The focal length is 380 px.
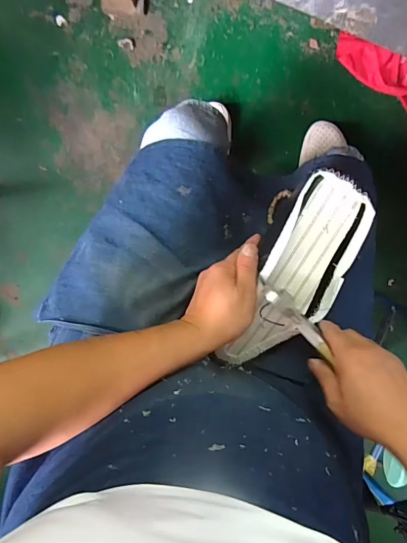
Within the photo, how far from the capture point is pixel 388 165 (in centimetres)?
97.9

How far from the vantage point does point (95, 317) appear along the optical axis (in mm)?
419

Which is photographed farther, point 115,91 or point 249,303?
point 115,91

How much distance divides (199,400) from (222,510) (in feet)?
0.366

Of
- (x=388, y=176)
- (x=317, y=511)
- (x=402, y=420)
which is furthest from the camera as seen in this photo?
(x=388, y=176)

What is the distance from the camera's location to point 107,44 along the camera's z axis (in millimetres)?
1018

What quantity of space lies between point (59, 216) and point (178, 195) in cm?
65.5

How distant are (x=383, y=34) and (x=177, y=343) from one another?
30.7 centimetres

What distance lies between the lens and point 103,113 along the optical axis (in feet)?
3.337

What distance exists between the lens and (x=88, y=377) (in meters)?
0.313

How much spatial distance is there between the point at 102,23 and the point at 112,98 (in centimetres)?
16.3

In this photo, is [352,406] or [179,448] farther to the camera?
[352,406]

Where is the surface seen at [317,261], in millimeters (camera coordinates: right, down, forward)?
(126, -7, 405)

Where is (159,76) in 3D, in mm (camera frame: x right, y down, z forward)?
(-93, -446, 1010)

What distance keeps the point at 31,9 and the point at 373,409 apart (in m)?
1.139

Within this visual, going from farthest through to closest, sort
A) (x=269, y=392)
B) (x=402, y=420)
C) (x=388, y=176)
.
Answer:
(x=388, y=176)
(x=269, y=392)
(x=402, y=420)

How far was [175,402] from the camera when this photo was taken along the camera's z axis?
32.5cm

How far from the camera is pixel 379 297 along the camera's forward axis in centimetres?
83.4

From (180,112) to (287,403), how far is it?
1.178ft

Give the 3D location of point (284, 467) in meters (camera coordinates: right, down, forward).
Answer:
(0.065, 0.157, 0.272)

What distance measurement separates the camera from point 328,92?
98.2cm

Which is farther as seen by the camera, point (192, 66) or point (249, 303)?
point (192, 66)

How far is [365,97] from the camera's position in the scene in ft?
3.150
